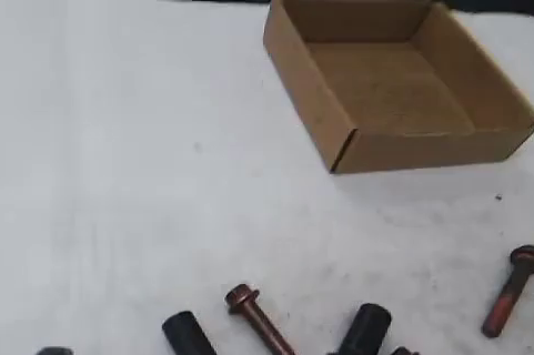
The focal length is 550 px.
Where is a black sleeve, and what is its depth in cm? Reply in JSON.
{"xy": [192, 347], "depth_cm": 26.7}
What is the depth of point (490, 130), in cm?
38.2
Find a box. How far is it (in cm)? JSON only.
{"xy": [398, 83], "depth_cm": 45.5}
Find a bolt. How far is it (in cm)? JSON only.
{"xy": [272, 343], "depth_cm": 28.2}
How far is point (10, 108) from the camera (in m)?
0.363
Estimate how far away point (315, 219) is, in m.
0.350
